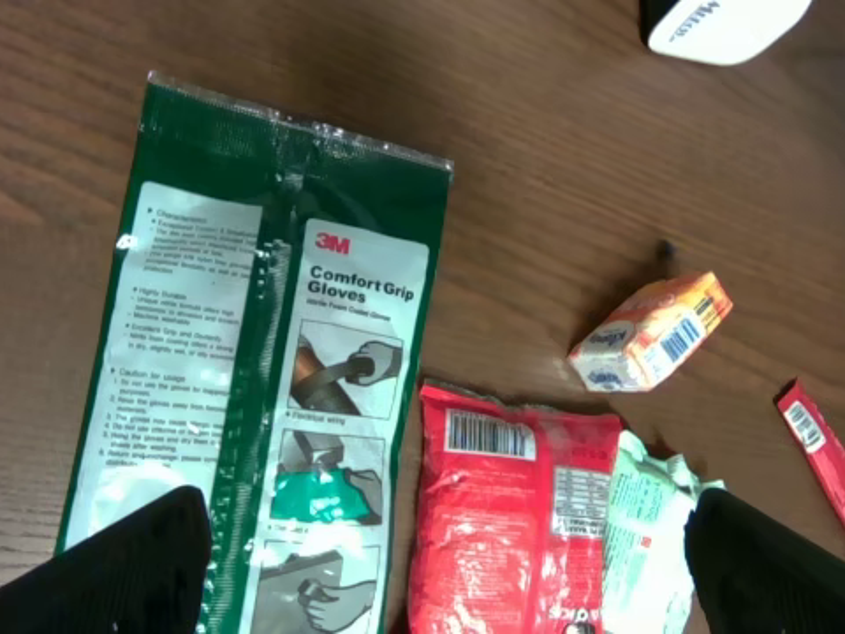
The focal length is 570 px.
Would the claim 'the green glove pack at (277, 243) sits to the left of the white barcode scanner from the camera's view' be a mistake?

no

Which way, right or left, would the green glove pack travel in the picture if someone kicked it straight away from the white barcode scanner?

left

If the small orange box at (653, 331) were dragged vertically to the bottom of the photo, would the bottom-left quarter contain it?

no

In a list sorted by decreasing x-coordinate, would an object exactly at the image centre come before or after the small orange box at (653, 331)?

after

